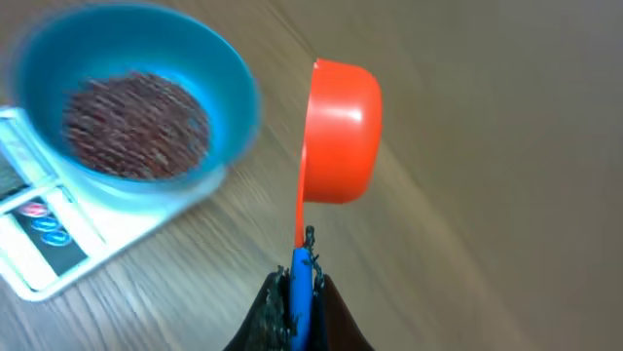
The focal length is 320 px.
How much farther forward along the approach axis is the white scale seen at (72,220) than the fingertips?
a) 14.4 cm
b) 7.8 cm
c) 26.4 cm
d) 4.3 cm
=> a)
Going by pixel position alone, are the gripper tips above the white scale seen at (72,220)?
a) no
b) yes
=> a)
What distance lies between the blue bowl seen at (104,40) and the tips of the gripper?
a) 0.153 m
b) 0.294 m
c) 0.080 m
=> b)
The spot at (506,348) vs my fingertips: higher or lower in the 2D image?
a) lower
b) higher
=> a)
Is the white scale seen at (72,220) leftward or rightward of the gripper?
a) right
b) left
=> b)
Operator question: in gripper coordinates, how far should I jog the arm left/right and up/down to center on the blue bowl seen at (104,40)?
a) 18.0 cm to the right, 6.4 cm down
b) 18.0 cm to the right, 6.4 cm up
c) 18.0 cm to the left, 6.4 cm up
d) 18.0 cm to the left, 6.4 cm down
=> c)
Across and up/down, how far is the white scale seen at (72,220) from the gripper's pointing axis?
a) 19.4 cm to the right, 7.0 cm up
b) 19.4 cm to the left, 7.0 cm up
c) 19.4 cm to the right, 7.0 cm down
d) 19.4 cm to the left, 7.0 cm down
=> d)
